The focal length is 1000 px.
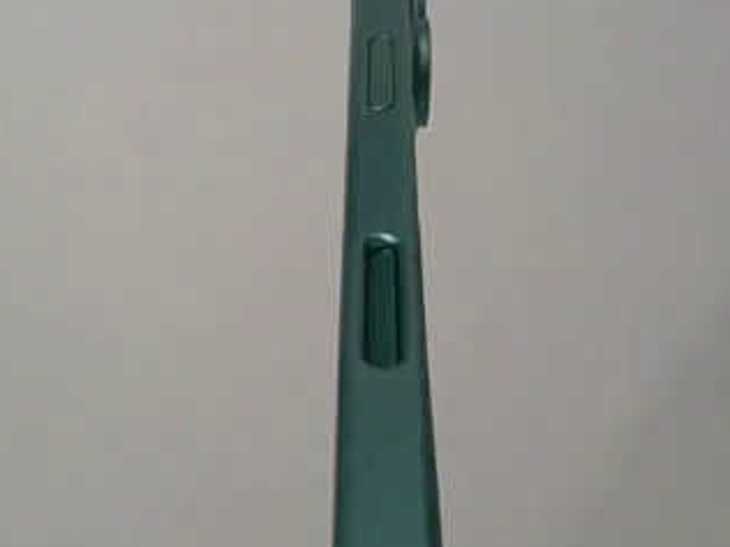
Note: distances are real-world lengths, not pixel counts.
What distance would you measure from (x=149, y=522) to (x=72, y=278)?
0.12 metres

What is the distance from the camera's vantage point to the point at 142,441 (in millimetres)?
462

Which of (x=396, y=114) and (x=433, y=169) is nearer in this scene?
(x=396, y=114)

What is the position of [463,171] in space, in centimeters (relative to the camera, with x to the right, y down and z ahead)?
(4.3, -4.4, 43.7)

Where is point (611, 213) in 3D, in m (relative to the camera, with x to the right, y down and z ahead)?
(0.108, -0.026, 0.439)

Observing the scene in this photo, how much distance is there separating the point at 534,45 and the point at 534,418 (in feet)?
0.54

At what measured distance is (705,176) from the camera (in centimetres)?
43.5

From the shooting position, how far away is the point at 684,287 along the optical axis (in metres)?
0.44

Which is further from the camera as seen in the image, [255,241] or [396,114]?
[255,241]

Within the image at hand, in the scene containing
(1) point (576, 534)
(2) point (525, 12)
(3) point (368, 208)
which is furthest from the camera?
(1) point (576, 534)

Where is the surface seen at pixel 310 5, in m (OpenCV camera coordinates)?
(-0.023, -0.114, 0.431)

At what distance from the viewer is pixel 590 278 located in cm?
44.3

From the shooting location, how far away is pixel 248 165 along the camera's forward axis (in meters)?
0.44

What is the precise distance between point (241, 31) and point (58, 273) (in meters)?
0.14

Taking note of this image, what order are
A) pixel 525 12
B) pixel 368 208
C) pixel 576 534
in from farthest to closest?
pixel 576 534
pixel 525 12
pixel 368 208

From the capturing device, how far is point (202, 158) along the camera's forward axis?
1.451 feet

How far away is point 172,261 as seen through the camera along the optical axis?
449 millimetres

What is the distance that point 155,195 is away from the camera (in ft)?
1.46

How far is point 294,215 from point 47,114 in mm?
118

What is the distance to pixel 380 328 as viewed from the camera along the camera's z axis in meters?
0.09

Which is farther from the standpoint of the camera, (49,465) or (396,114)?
(49,465)

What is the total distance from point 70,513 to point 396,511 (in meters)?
0.43

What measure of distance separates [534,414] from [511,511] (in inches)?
1.87
